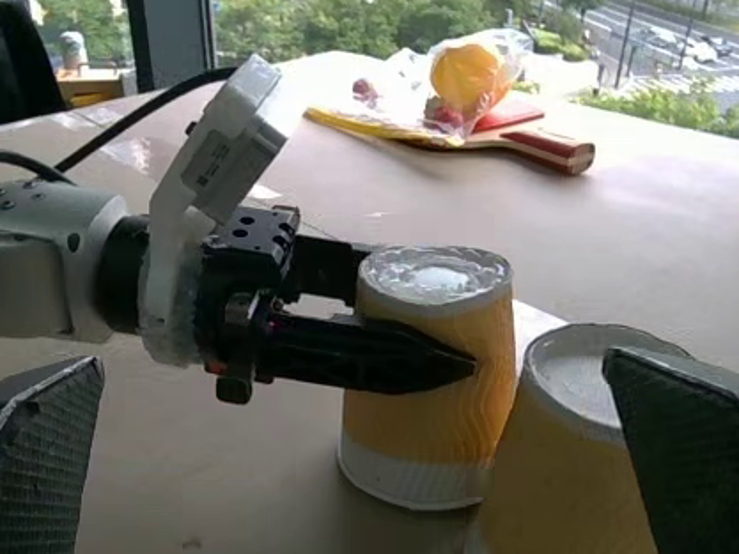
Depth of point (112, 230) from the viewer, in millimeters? 252 mm
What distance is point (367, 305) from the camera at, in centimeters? 25.6 cm
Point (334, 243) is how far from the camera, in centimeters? 27.9 cm
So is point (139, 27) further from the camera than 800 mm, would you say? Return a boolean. True
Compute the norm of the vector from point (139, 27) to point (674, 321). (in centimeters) 121.8 cm
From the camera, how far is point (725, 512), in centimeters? 7.9 cm
